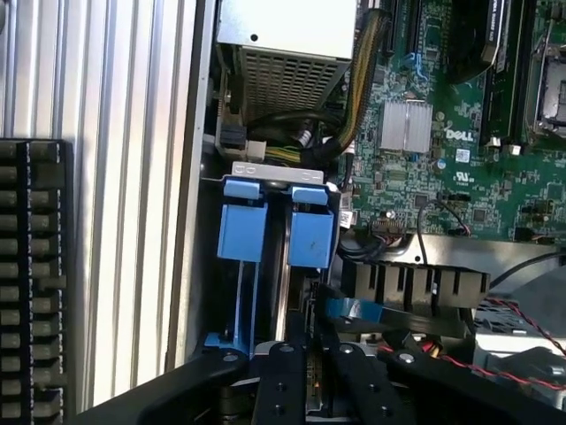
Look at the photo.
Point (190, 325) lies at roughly 17.6 centimeters from the camera.
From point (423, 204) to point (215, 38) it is 23.7 centimeters.
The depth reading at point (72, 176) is 31.0 centimeters.
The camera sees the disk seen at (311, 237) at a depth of 17.0 centimeters.
